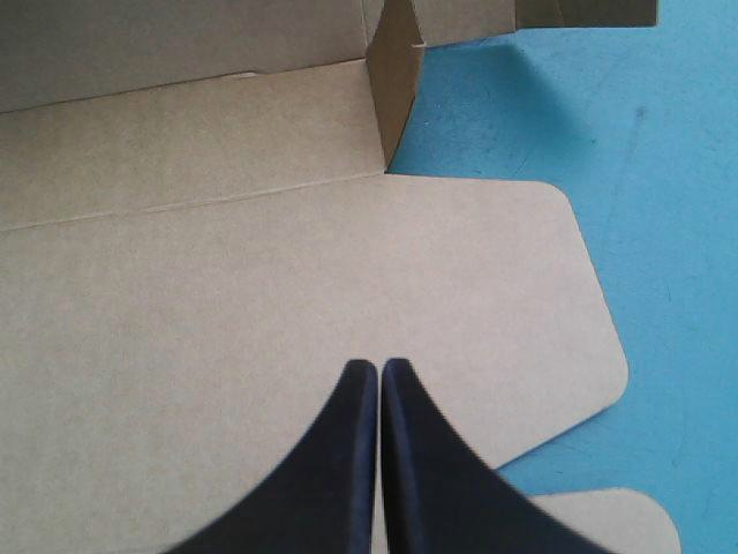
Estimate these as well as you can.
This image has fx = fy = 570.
In this photo, of the surface at (458, 492) and the surface at (311, 299), the more distant one is the surface at (311, 299).
From the viewpoint of this photo, the surface at (31, 365) is 11.5 inches away.
The distance of the surface at (664, 346) from the surface at (311, 299) is about 7.1 inches.
The surface at (369, 103) has a depth from the camera of 14.5 inches.
A string stretched from the surface at (251, 361) to the surface at (458, 492) would measure 9.0 inches.
In this image, the depth of the surface at (664, 346) is roughly 11.3 inches.
